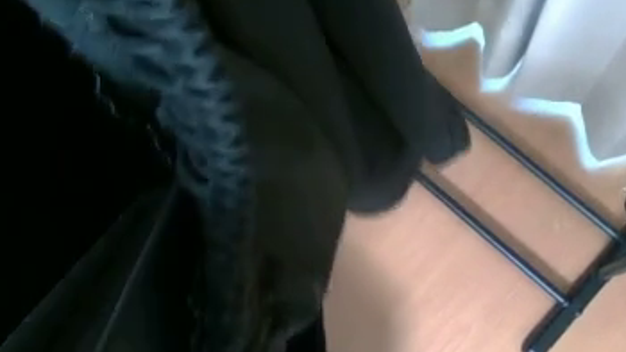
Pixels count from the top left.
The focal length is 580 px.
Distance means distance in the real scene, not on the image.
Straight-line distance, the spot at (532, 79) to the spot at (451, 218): 12.1 in.
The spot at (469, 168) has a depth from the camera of 45.3 in.
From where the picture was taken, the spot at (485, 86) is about 47.3 in away.
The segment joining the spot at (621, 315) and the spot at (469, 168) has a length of 15.9 in.
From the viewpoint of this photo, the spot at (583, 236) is 42.3 in away.
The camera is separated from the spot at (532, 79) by 42.5 in.
